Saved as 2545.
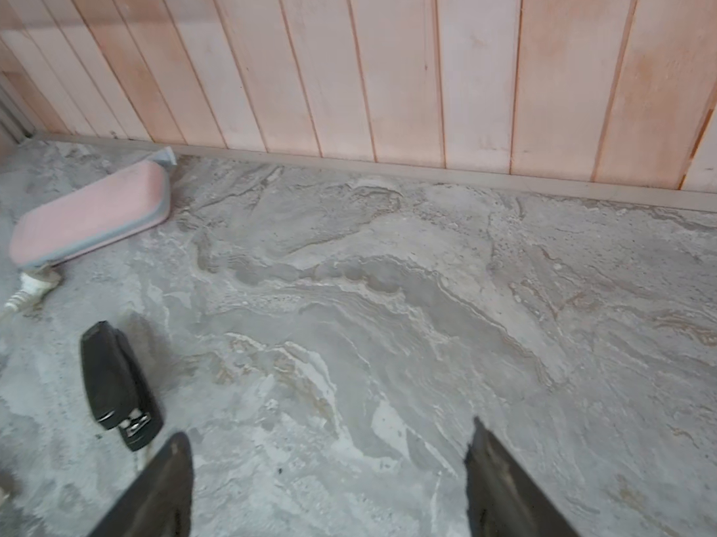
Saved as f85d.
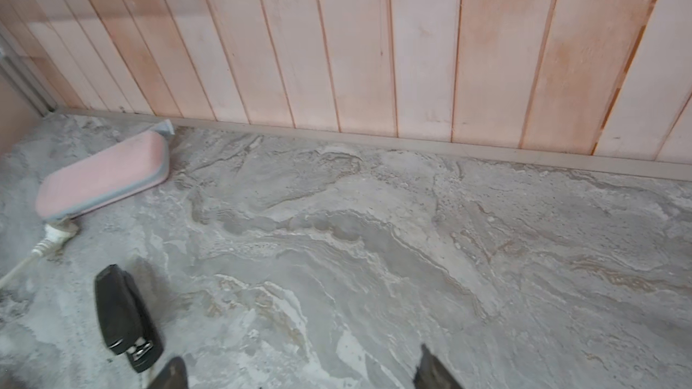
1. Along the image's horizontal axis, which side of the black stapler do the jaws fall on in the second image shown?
Right.
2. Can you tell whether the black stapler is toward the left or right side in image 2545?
Left.
